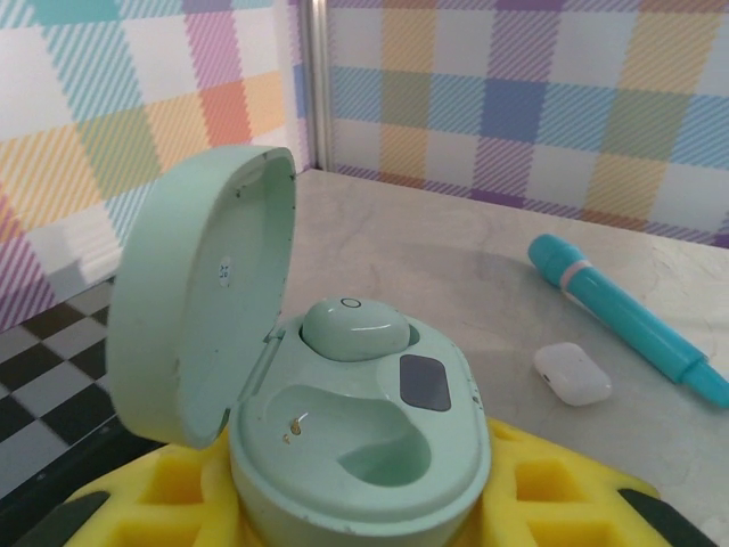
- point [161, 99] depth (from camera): 54.4cm
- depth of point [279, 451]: 6.0cm
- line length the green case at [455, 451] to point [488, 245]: 53.0cm
